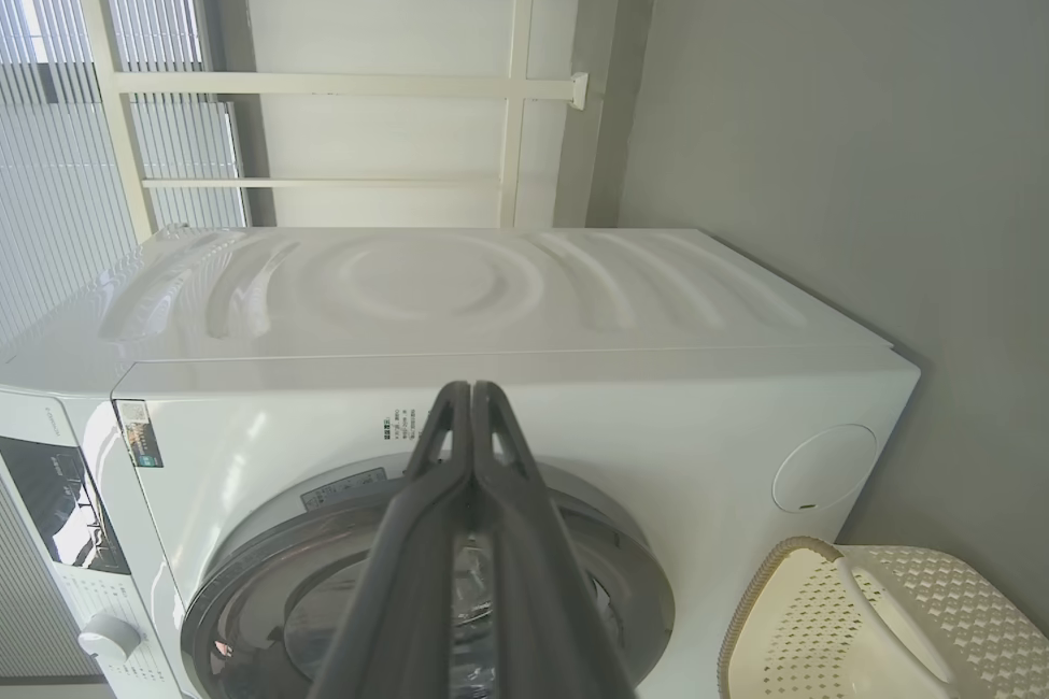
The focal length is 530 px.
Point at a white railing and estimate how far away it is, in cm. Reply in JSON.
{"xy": [121, 84], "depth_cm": 94.0}
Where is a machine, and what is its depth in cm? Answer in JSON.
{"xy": [202, 407], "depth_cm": 38.5}
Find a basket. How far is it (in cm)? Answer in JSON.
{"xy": [852, 652], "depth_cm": 49.1}
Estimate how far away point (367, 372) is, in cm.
41.2
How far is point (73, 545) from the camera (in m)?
0.446
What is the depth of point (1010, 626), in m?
0.340
